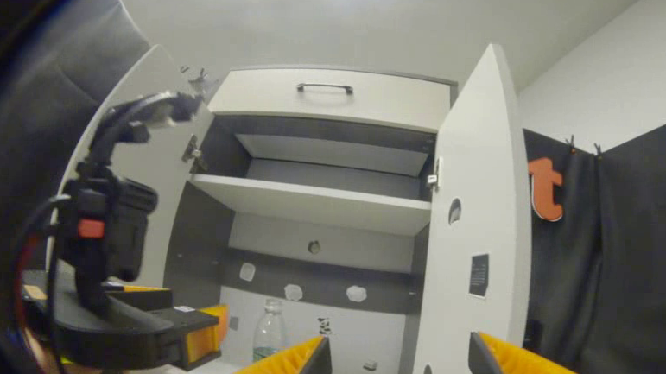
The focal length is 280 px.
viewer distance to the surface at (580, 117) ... 111.1 centimetres
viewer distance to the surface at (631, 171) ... 59.6 centimetres
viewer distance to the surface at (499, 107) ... 22.3 centimetres
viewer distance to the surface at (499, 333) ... 14.5 centimetres
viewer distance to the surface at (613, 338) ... 40.3 centimetres
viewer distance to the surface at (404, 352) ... 53.7 centimetres
